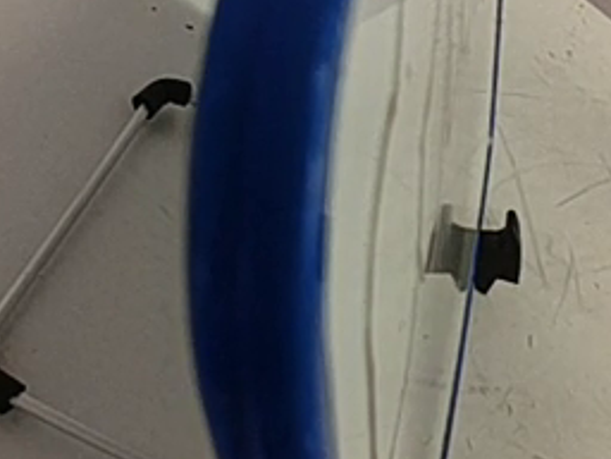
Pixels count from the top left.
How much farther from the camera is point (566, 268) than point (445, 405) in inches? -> By about 3.7 inches.
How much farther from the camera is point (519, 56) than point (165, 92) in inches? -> By about 7.3 inches.
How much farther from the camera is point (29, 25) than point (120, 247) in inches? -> By about 1.9 inches.
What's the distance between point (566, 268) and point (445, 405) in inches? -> Around 5.1 inches.
